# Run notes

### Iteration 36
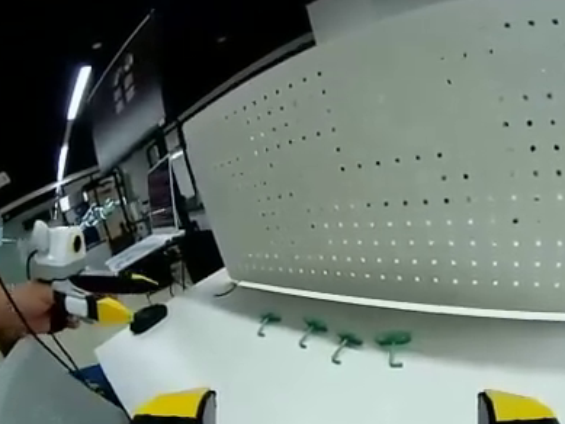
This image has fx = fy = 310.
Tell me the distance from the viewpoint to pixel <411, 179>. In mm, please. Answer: ~329 mm
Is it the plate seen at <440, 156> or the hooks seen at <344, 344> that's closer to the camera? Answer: The plate
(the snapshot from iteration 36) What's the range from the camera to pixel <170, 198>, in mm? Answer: ~935 mm
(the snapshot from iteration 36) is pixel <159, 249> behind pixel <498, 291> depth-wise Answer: Yes

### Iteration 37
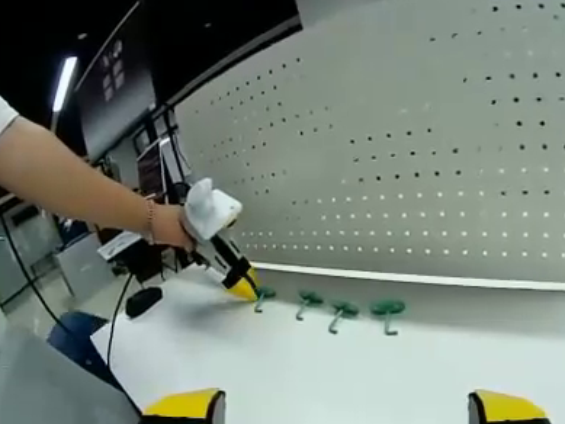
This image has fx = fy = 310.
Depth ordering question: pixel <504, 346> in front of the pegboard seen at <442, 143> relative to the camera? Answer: Yes
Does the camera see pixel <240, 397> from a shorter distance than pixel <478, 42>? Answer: No
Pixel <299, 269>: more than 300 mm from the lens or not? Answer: Yes
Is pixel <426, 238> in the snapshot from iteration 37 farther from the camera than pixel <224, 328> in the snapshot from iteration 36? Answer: No
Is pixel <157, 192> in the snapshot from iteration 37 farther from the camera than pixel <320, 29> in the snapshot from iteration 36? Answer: No
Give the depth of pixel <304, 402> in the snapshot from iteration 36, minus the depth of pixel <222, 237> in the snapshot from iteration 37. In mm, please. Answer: -217 mm
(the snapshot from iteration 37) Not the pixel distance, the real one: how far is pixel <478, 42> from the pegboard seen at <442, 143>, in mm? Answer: ~126 mm
